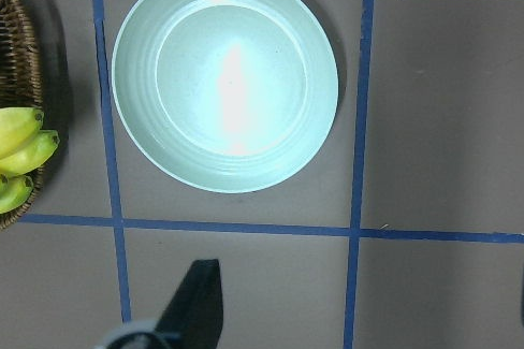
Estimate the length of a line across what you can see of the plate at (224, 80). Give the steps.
Real size ≈ 19.4 cm
Edge pixels: (112, 80), (336, 80)
Apparent size = 336 − 112 = 224 px
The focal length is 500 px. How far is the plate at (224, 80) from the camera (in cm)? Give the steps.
Depth = focal length × real size ÷ apparent size = 500 × 19.4 ÷ 224 = 43.3 cm
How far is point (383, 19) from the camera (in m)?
0.439
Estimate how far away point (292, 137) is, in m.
0.461
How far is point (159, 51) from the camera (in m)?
0.442
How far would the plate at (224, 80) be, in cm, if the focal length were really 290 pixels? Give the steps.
Depth = focal length × real size ÷ apparent size = 290 × 19.4 ÷ 224 = 25.1 cm
